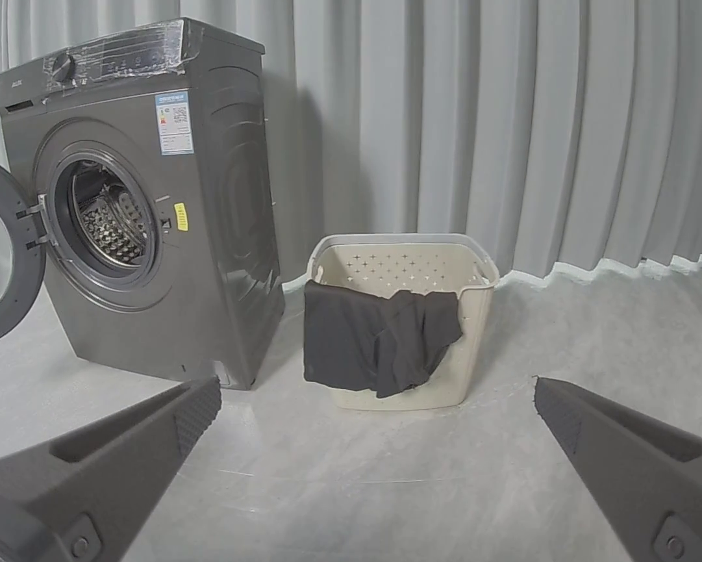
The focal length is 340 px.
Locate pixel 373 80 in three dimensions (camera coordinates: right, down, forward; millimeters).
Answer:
(67, -639, 954)

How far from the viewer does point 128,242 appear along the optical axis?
912mm

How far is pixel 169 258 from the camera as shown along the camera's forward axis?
669 millimetres

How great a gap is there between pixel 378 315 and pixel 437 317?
0.108 meters

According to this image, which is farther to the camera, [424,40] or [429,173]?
[429,173]

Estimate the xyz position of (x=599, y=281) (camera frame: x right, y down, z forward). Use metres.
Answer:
(1.019, 0.043, 1.197)

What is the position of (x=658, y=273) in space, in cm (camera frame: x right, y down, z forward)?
(138.1, 3.5, 118.8)

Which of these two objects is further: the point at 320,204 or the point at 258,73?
the point at 320,204

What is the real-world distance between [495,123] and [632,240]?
32.56 inches

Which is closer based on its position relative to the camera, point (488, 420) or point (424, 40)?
point (488, 420)

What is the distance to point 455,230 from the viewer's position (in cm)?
116.8

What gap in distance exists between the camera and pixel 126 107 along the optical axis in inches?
19.91

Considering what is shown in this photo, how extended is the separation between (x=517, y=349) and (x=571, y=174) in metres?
0.653

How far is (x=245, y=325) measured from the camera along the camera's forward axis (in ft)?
2.686

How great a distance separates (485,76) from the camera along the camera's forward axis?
0.915 meters

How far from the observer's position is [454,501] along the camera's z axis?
59.8cm

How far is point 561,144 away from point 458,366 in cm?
84.4

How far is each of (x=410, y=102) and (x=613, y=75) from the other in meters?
0.755

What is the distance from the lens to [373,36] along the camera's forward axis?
0.875m

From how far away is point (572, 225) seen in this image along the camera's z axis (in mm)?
1162

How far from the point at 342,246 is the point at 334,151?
1.268ft
